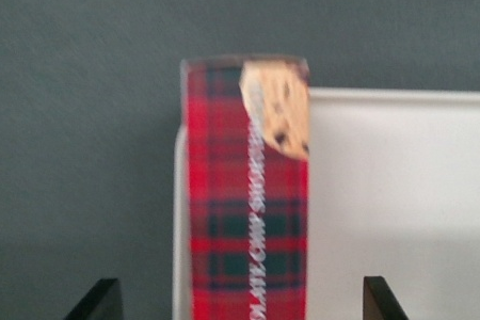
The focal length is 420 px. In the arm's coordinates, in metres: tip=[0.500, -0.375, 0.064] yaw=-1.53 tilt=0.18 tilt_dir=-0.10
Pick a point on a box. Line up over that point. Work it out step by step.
Box: pixel (244, 237)
Spot straight below the gripper: (238, 278)
Error right in the picture ≈ 0.004 m
Error up in the picture ≈ 0.023 m
Picture right, in the arm's axes = (cos(yaw), sin(yaw)) = (cos(-1.53), sin(-1.53)) = (0.041, -0.999)
Picture up, in the arm's axes = (-sin(yaw), cos(yaw)) = (0.999, 0.041)
Move = error right × picture right + error up × picture up = 0.004 × (0.041, -0.999) + 0.023 × (0.999, 0.041) = (0.023, -0.003) m
Target = tip + move = (0.500, -0.375) + (0.023, -0.003) = (0.523, -0.378) m
Distance to move = √(0.023² + (-0.003)²) = 0.023 m
Lined up to begin with (within 0.02 m)? 0.023 ≥ 0.02, so no
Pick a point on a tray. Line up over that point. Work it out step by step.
Tray: pixel (459, 226)
Spot straight below the gripper: (238, 278)
Error right in the picture ≈ 0.122 m
Error up in the picture ≈ 0.006 m
Picture right, in the arm's axes = (cos(yaw), sin(yaw)) = (cos(-1.53), sin(-1.53)) = (0.041, -0.999)
Picture up, in the arm's axes = (-sin(yaw), cos(yaw)) = (0.999, 0.041)
Move = error right × picture right + error up × picture up = 0.122 × (0.041, -0.999) + 0.006 × (0.999, 0.041) = (0.011, -0.122) m
Target = tip + move = (0.500, -0.375) + (0.011, -0.122) = (0.511, -0.497) m
Distance to move = √(0.011² + (-0.122)²) = 0.122 m
Lined up to begin with (within 0.02 m)? 0.122 ≥ 0.02, so no
